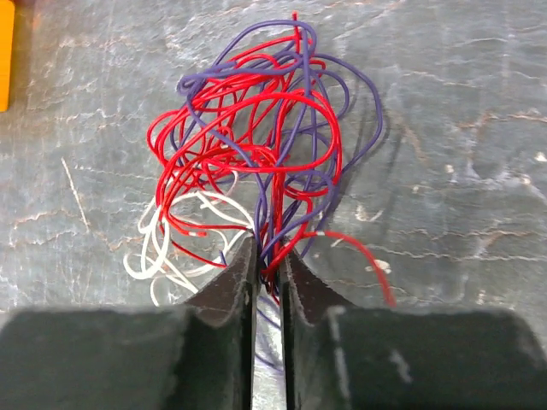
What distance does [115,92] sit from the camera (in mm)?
239

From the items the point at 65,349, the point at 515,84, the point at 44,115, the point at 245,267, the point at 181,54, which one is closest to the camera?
the point at 65,349

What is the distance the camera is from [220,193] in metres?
0.185

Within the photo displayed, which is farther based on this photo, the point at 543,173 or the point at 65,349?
the point at 543,173

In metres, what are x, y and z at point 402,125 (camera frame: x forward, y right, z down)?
(0.150, 0.059, -0.036)

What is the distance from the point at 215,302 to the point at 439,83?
132mm

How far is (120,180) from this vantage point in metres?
0.233

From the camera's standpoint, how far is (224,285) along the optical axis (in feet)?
0.303

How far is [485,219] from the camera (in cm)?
13.4

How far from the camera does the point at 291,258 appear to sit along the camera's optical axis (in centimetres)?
11.6

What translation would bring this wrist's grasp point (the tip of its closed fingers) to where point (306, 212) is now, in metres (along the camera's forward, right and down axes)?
(0.014, 0.019, -0.015)

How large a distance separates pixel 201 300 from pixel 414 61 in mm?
137

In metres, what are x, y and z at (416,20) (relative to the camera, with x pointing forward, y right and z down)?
(0.149, 0.065, -0.084)

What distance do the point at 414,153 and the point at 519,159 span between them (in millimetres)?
39

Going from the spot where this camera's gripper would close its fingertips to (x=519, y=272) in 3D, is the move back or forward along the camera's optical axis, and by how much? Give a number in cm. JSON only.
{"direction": "back", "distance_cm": 2.1}

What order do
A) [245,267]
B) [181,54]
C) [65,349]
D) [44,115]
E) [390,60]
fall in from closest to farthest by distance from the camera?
[65,349] → [245,267] → [390,60] → [181,54] → [44,115]

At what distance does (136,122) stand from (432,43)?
184 mm

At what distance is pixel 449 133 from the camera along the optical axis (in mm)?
142

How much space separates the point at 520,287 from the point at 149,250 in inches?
7.77

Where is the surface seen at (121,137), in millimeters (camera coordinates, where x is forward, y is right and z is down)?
(234, -106, -48)

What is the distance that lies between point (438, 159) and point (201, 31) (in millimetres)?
158

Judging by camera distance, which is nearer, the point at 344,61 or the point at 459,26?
the point at 459,26

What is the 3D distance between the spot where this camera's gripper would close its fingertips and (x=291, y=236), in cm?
1.7

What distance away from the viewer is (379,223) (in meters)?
0.153

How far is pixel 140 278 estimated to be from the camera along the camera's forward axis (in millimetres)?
212

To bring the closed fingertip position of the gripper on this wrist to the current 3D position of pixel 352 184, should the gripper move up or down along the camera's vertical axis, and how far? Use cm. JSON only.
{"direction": "up", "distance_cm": 2.8}

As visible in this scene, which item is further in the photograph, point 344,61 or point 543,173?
point 344,61
